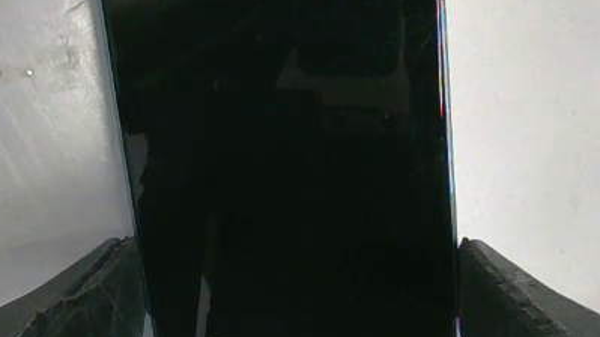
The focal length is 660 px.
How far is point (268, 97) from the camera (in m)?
0.151
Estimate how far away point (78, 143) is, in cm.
14.4
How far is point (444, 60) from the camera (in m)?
0.160
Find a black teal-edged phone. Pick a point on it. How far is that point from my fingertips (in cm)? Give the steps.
Where the fingertips would meet: at (302, 250), depth ≈ 14.9 cm
Black teal-edged phone: at (280, 104), depth ≈ 15.1 cm
Forward = object depth − fingertip depth = 15.1 − 14.9 = 0.2 cm
Right of the fingertips ≈ -0.5 cm
Down from the fingertips ≈ -3.3 cm
Distance = √(forward² + right² + down²) = √(0.2² + (-0.5)² + (-3.3)²) = 3.3 cm
